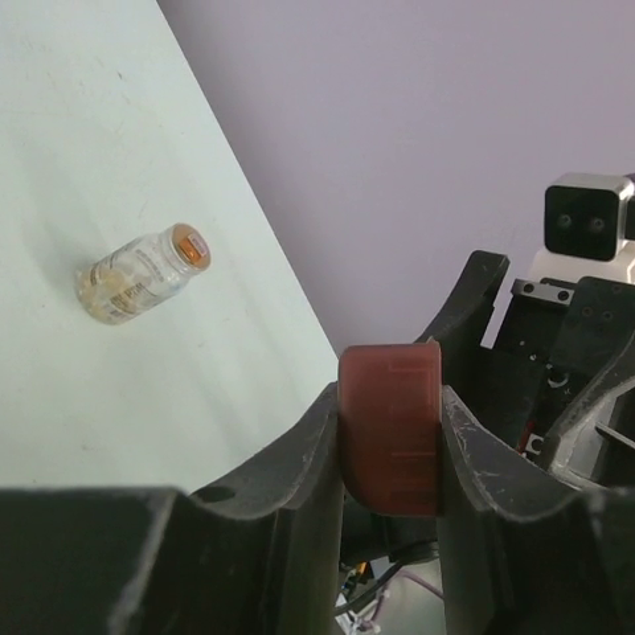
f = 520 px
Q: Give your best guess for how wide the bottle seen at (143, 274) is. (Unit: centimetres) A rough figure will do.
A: Maybe 5 cm.
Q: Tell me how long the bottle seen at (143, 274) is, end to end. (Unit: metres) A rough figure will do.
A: Roughly 0.10 m.
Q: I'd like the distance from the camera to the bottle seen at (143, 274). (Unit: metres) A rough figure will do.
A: It's roughly 0.38 m from the lens.
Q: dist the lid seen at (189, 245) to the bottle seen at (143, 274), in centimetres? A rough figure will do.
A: That's roughly 4 cm.
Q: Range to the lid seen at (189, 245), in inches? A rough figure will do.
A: Around 15 in.
